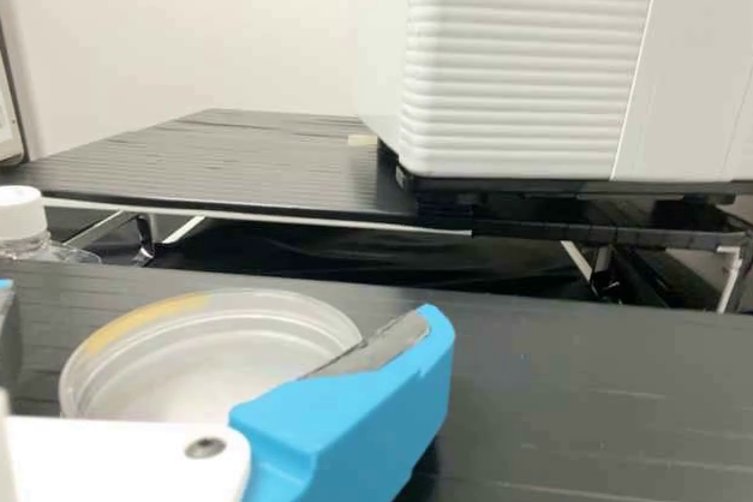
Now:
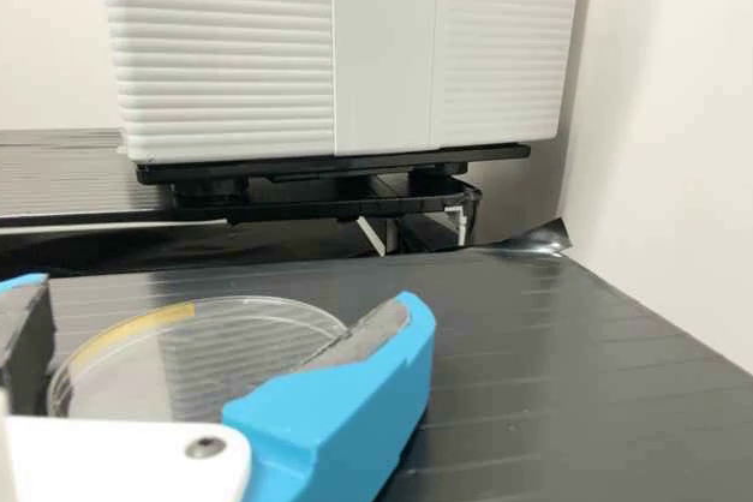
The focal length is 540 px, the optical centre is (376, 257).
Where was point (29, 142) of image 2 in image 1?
[267, 126]
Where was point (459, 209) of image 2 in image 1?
[735, 250]
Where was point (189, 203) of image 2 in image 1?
[430, 211]
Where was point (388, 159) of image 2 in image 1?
[661, 187]
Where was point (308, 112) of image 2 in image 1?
[593, 132]
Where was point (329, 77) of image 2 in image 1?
[625, 96]
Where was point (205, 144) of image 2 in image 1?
[482, 160]
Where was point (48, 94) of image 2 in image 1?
[278, 79]
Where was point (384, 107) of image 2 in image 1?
[679, 131]
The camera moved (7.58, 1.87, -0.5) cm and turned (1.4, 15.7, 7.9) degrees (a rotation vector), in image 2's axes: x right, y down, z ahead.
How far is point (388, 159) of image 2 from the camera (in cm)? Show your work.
Same point in image 1: (661, 187)
Lens distortion: small
With the camera's turn undone = (661, 187) rotated by (-1.4, -15.7, -7.9) degrees = (482, 181)
Parallax in x = 482 − 388 = 94 px
Pixels from centre = 482 − 376 = 106 px
Depth = (focal length × move right − pixels from centre × move ahead) ÷ parallax = (540 × 7.58 − 106 × (-0.5)) ÷ 94 = (4093.2 − (-53)) ÷ 94 = 4146.2 ÷ 94 = 44.1 cm
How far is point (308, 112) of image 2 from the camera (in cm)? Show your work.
Same point in image 1: (593, 132)
Lens distortion: small
With the camera's turn undone = (593, 132) rotated by (-1.4, -15.7, -7.9) degrees = (418, 136)
Parallax in x = 418 − 308 = 110 px
Pixels from centre = 418 − 376 = 42 px
Depth = (focal length × move right − pixels from centre × move ahead) ÷ parallax = (540 × 7.58 − 42 × (-0.5)) ÷ 110 = (4093.2 − (-21)) ÷ 110 = 4114.2 ÷ 110 = 37.4 cm
